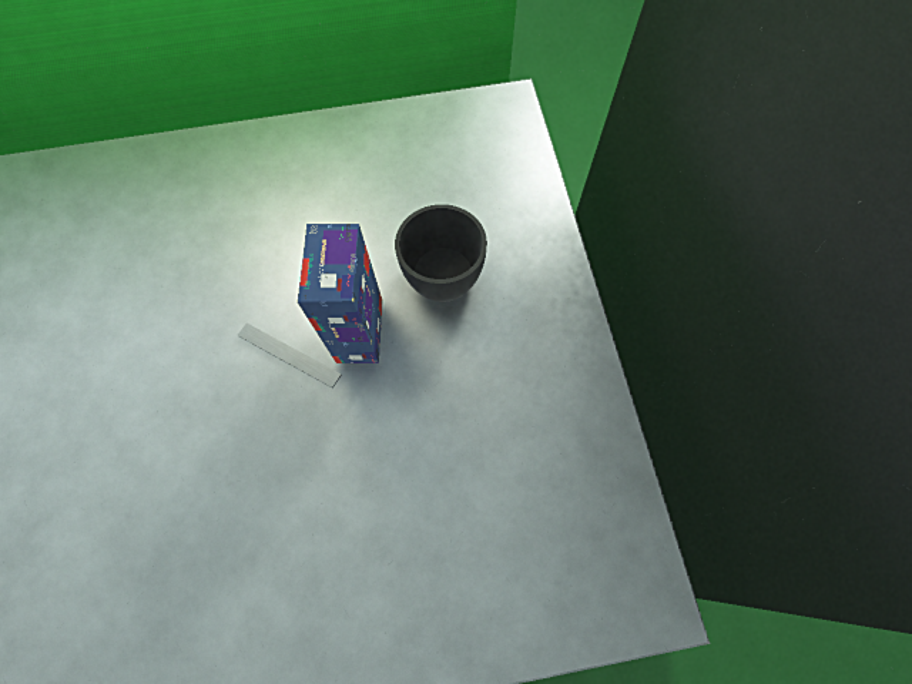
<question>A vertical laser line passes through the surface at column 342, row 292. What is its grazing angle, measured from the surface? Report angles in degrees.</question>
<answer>90</answer>
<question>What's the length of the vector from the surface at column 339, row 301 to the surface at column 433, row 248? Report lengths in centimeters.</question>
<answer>22.0</answer>
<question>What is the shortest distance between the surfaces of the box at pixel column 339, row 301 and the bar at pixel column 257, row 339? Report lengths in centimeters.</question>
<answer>0.8</answer>
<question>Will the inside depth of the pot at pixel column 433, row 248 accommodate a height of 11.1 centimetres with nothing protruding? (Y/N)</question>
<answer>N</answer>
